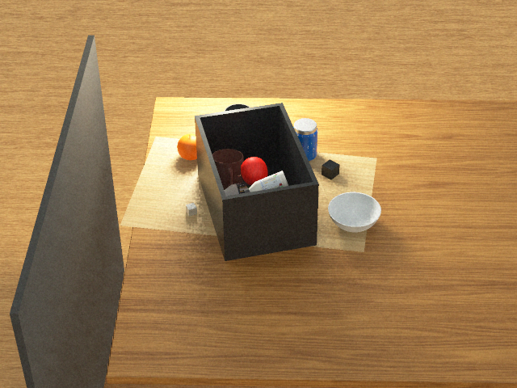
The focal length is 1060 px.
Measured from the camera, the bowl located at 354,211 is 302 cm away.
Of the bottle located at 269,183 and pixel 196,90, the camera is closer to the bottle located at 269,183.
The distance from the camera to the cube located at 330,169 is 312 cm.
